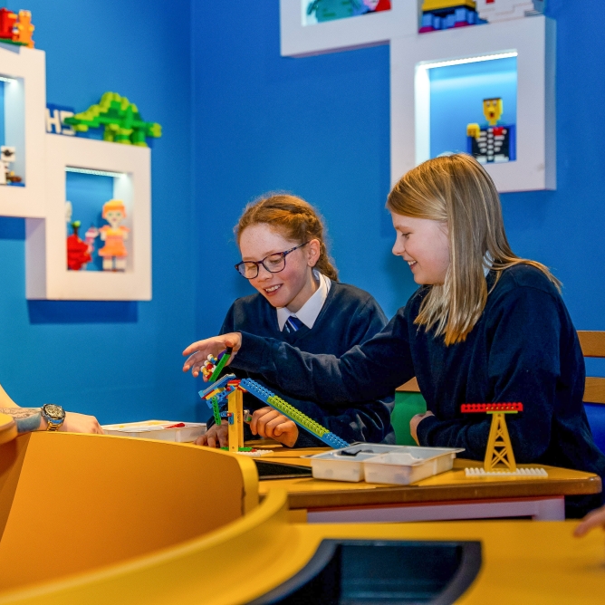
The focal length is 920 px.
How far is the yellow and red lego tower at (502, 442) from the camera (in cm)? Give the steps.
Edges: (465, 474), (547, 474)
Physical size ≈ 15.1 cm
Size in the image = 547 − 465 = 82 px
Distance = focal length × physical size ÷ size in the image = 920 × 15.1 ÷ 82 = 169.4 cm
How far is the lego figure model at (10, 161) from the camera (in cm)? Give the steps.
Edges: (6, 145), (15, 184)
Physical size ≈ 15.2 cm
Size in the image = √((15 − 6)² + (184 − 145)²) = 40 px
Distance = focal length × physical size ÷ size in the image = 920 × 15.2 ÷ 40 = 349.6 cm
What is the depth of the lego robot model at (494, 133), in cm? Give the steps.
Edges: (490, 98), (490, 163)
Physical size ≈ 24.0 cm
Size in the image = 163 − 98 = 65 px
Distance = focal length × physical size ÷ size in the image = 920 × 24.0 ÷ 65 = 339.7 cm
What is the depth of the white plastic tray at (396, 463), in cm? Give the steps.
Edges: (310, 458), (452, 466)
Physical size ≈ 25.2 cm
Size in the image = √((452 − 310)² + (466 − 458)²) = 142 px
Distance = focal length × physical size ÷ size in the image = 920 × 25.2 ÷ 142 = 163.3 cm
